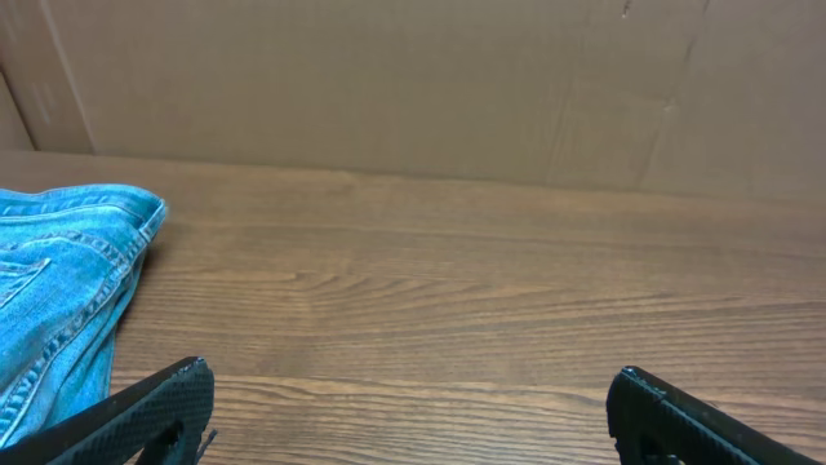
Query: From fingertips to the waistband, what's the distance, in cm? Digits only.
Result: 36
Query: Must the end effector translate rightward to align with the jeans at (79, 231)?
Result: Nope
Query: Along the approach direction, how far must the gripper still advance to reach the jeans, in cm? Digits only.
Result: 21
